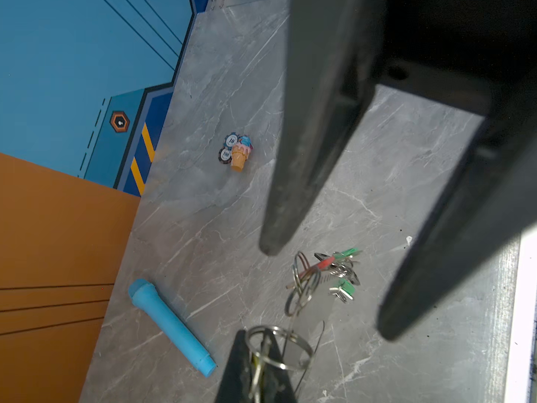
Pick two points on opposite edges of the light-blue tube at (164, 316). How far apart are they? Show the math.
Actual size ~ 22.8 cm
Opposite edges: (132, 283), (215, 368)
Size in pixels = sqrt((215 - 132)**2 + (368 - 283)**2) = 119 px
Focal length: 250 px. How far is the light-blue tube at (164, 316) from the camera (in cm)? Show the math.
Distance from the camera = focal length * actual size / size in pixels = 250 * 22.8 / 119 = 47.9 cm
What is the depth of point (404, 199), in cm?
38.8
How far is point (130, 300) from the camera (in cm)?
56.9
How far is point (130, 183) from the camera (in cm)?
59.8
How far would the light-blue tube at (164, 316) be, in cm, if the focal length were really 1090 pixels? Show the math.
Distance from the camera = focal length * actual size / size in pixels = 1090 * 22.8 / 119 = 208.8 cm
